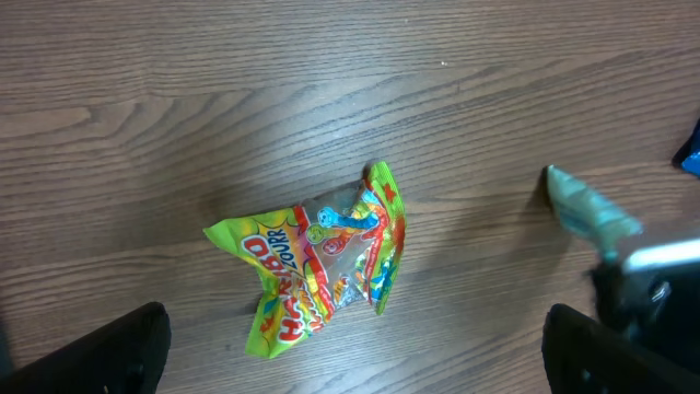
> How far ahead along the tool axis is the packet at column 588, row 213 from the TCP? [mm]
That'd be 209 millimeters.
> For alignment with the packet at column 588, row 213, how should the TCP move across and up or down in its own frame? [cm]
Move the gripper 21.4 centimeters to the right and 8.0 centimeters down.
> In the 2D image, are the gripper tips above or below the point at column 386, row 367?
In the 2D image, the gripper tips are above the point at column 386, row 367.
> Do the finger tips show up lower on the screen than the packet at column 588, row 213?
Yes.
